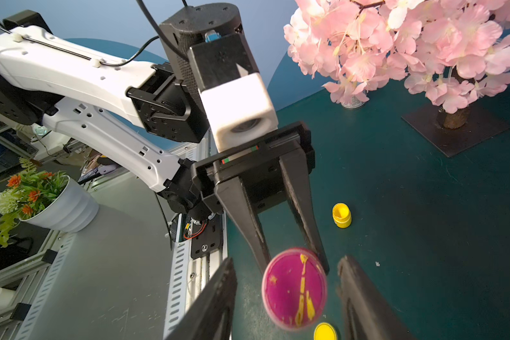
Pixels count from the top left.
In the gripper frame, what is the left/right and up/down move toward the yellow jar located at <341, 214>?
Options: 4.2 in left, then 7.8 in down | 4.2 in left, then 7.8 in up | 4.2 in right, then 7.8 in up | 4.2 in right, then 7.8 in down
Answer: 4.2 in right, then 7.8 in down
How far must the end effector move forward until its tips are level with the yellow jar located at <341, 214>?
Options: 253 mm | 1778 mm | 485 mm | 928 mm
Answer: 253 mm
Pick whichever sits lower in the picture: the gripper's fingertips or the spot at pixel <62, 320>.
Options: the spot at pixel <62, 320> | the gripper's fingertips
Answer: the spot at pixel <62, 320>
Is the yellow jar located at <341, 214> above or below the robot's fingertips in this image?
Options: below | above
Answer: above
